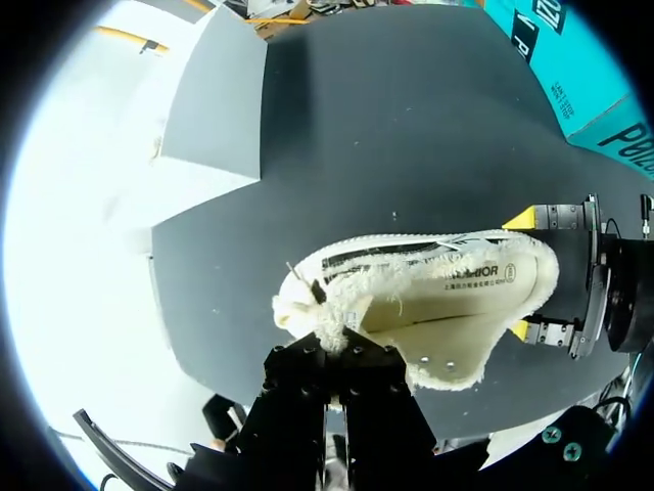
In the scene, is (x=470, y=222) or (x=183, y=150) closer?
(x=183, y=150)

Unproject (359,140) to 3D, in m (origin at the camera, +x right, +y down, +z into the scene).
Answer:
(0.028, -0.117, 0.206)

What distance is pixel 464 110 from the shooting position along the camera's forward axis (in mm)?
161

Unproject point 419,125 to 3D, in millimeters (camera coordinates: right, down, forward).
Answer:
(89, -129, 182)

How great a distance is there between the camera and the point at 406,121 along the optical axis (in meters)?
0.186

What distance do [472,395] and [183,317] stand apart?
510 mm

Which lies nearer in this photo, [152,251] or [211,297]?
[211,297]

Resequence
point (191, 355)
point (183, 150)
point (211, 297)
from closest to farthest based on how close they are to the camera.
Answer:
point (183, 150)
point (211, 297)
point (191, 355)

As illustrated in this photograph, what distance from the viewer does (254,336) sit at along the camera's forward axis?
27.7 centimetres

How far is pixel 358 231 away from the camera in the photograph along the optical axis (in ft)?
0.703

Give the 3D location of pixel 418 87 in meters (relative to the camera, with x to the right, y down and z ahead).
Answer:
(0.095, -0.182, 0.175)

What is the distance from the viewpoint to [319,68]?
21.2 cm

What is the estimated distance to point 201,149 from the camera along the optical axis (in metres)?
0.163

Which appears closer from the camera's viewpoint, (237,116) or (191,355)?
(237,116)

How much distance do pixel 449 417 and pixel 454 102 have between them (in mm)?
378

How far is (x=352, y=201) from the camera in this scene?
21.5 centimetres

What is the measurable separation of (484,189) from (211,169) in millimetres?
271

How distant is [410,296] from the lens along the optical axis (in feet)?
0.588

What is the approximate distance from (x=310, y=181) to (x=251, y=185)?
8.5cm

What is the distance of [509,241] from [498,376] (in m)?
0.165

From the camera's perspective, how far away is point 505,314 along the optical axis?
0.137m

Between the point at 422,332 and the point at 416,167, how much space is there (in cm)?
15.4

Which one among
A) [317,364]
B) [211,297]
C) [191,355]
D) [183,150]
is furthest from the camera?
[191,355]
